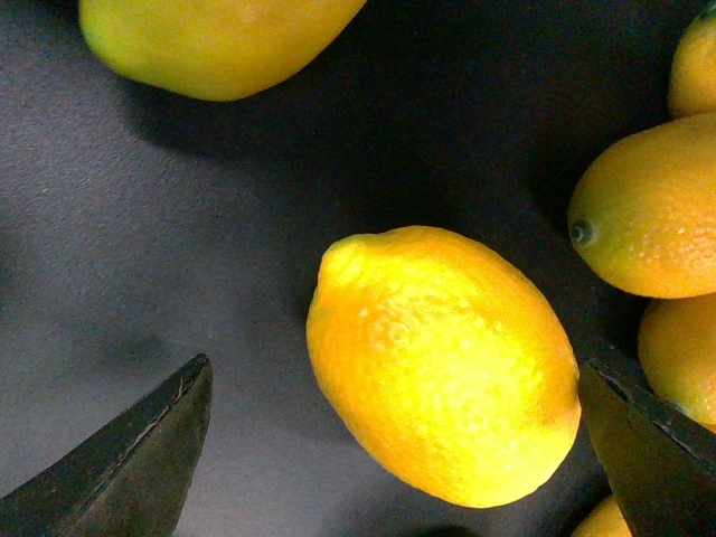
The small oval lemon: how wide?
7.7 centimeters
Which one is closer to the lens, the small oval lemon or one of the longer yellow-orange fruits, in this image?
The small oval lemon
